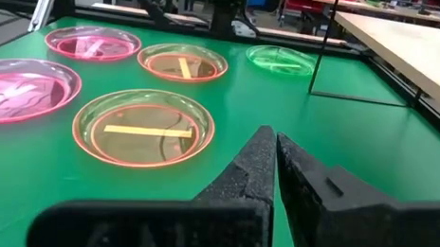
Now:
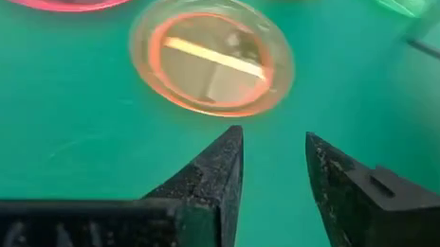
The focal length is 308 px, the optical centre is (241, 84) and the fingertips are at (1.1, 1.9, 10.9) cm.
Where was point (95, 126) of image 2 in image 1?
[42, 201]
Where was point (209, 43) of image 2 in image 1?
[140, 123]
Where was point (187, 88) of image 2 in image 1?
[127, 157]
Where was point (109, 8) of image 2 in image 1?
[48, 115]
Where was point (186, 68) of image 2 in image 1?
[123, 144]
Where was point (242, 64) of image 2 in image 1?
[173, 132]
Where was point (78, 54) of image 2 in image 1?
[21, 151]
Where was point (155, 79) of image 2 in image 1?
[97, 156]
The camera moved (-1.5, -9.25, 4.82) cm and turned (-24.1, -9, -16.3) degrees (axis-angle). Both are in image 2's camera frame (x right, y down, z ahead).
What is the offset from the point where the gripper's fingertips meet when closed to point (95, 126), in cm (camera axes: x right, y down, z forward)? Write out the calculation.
Same point in image 1: (42, 201)
Lens distortion: small
Corrected for the turn = (42, 201) rotated by (24.1, 9, 16.3) degrees = (105, 17)
Disparity in y = 17 - 126 = -109 px
Pixels from centre = 17 - 84 = -67 px
Depth = (focal length * move down - pixels from centre * move ahead) / disparity = (308 * (-9.25) - (-67) * 4.82) / (-109) = (-2849 - (-322.94)) / (-109) = -2526.06 / (-109) = 23.2 cm
Right of the camera = (x - centre x) * depth / focal length = (95 - 241) * 23.2 / 308 = -11.0 cm
Down from the camera = (y - centre y) * depth / focal length = (126 - 84) * 23.2 / 308 = 3.2 cm
Offset = (right, down, depth) - fingertips = (-11.0, 3.2, 23.2) - (1.1, 1.9, 10.9) = (-12.1, 1.3, 12.3) cm
Would the fingertips close on that exact spot? no
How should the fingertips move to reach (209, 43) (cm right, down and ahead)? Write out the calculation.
Same point in image 1: (140, 123)
Lens distortion: small
Corrected for the turn = (140, 123) rotated by (24.1, 9, 16.3) degrees = (199, -31)
Disparity in y = -31 - 43 = -74 px
Pixels from centre = -31 - 84 = -115 px
Depth = (focal length * move down - pixels from centre * move ahead) / disparity = (308 * (-9.25) - (-115) * 4.82) / (-74) = (-2849 - (-554.3)) / (-74) = -2294.7 / (-74) = 31.0 cm
Right of the camera = (x - centre x) * depth / focal length = (209 - 241) * 31.0 / 308 = -3.2 cm
Down from the camera = (y - centre y) * depth / focal length = (43 - 84) * 31.0 / 308 = -4.1 cm
Offset = (right, down, depth) - fingertips = (-3.2, -4.1, 31.0) - (1.1, 1.9, 10.9) = (-4.3, -6.0, 20.1) cm
Would the fingertips close on that exact spot? no
